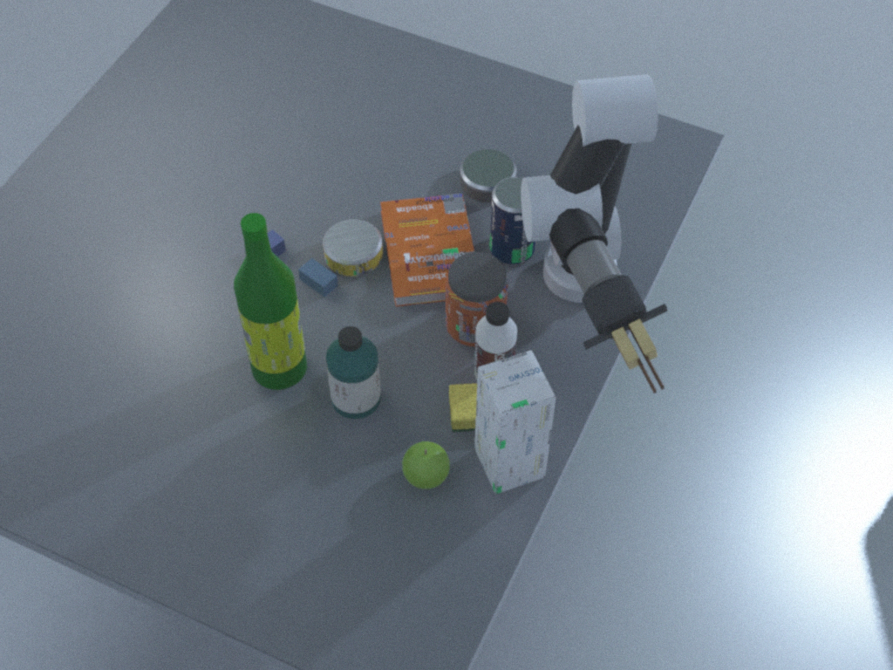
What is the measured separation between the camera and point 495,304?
163.0cm

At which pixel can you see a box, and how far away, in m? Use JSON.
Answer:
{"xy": [514, 420], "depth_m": 1.495}

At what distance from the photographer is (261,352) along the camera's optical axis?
165.1 centimetres

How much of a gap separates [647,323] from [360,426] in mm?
1002

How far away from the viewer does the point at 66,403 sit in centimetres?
170.5

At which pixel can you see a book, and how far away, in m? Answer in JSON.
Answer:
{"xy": [424, 245], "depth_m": 1.839}

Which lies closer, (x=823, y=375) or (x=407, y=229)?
(x=407, y=229)

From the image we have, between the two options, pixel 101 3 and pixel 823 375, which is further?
pixel 101 3

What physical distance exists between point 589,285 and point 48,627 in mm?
1216

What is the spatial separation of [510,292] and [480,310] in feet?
0.46

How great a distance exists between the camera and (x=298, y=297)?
181.0 cm

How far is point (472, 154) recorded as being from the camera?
192.6 cm

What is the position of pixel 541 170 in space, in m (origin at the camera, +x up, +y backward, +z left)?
(0.252, -1.955, -0.146)

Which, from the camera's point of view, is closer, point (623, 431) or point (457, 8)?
point (623, 431)

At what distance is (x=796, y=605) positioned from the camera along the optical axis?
7.175ft

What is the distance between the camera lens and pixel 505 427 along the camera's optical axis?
149.8 cm

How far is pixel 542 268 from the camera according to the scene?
72.58 inches

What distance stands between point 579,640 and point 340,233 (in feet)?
2.70

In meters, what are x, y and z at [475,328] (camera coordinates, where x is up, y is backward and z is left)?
(0.009, -1.720, -0.039)
